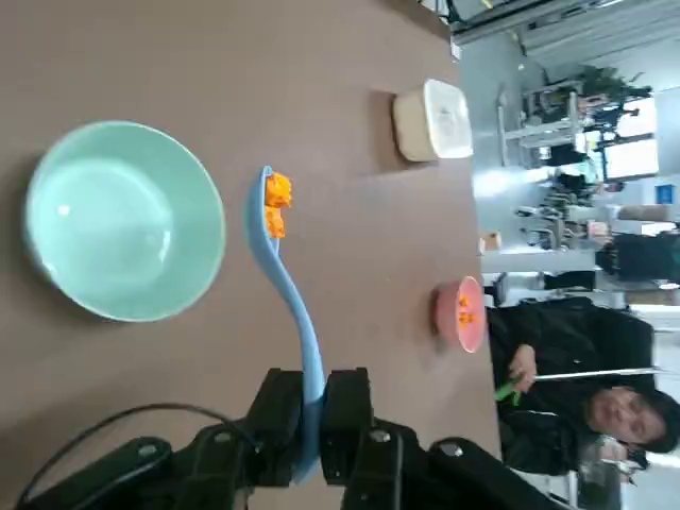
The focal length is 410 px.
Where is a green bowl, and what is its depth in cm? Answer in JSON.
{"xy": [125, 228], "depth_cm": 27.8}
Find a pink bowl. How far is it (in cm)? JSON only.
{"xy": [457, 324], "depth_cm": 67.7}
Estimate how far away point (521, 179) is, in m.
5.373
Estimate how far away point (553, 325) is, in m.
1.527
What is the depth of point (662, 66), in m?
5.303
